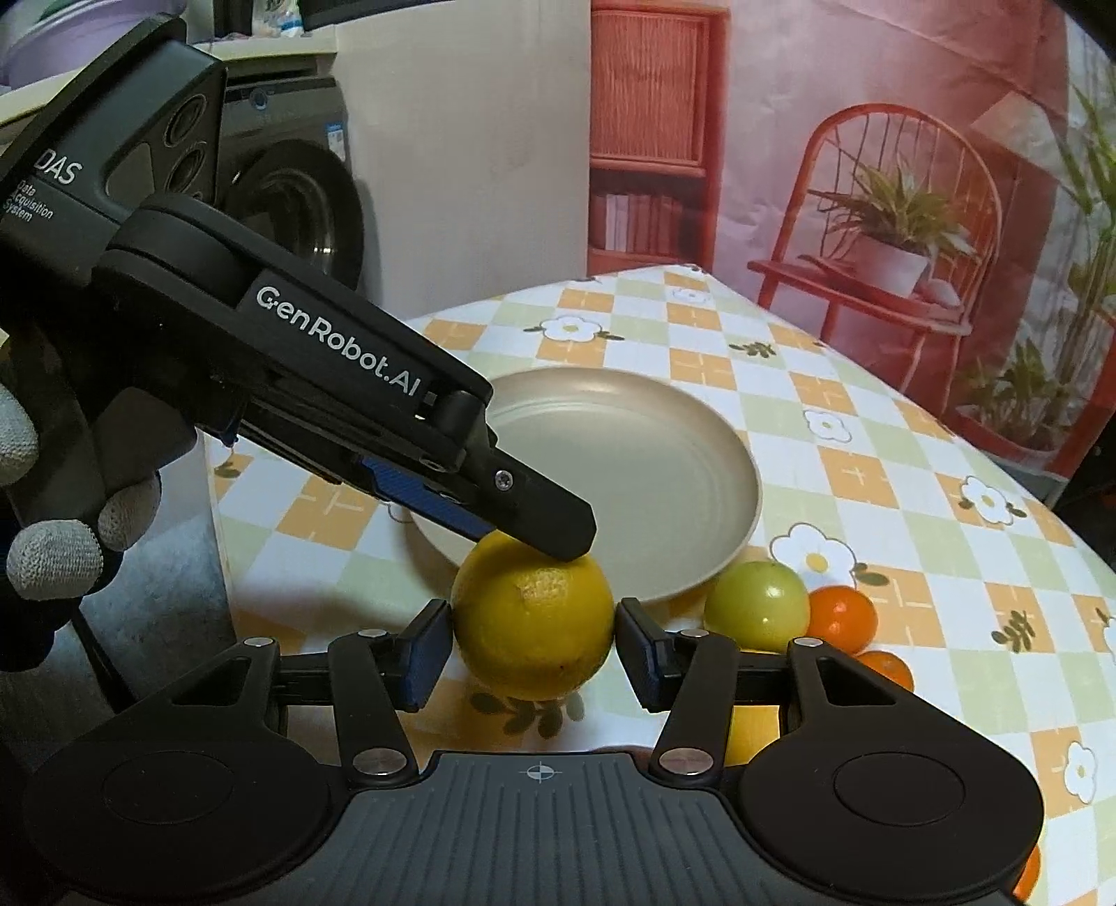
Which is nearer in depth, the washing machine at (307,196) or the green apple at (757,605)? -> That's the green apple.
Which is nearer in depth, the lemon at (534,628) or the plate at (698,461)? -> That's the lemon.
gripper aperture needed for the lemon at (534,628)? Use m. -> roughly 0.047 m
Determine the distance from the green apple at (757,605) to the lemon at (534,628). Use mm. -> Close to 113 mm.
